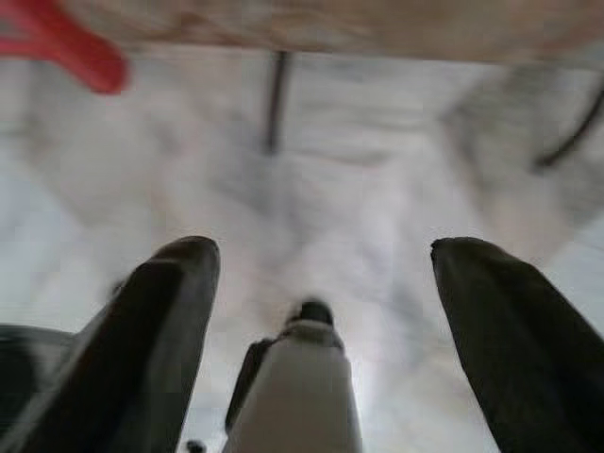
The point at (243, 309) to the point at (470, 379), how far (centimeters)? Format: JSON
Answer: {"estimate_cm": 60}
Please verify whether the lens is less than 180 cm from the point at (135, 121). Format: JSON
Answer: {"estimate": true}
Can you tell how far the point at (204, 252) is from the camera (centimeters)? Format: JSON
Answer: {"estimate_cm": 9}
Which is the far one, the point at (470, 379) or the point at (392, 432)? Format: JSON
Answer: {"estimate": "point at (392, 432)"}
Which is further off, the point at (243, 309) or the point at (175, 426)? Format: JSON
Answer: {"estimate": "point at (243, 309)"}
